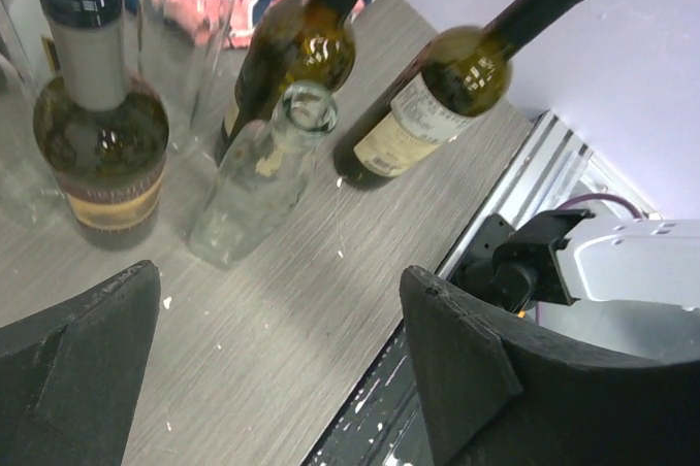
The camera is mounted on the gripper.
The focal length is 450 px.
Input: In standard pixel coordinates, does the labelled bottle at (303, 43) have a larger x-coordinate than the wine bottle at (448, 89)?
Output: no
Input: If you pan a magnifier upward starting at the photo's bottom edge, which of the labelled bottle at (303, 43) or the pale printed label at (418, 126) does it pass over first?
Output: the pale printed label
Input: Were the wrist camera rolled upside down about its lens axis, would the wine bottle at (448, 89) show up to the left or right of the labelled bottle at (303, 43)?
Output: left
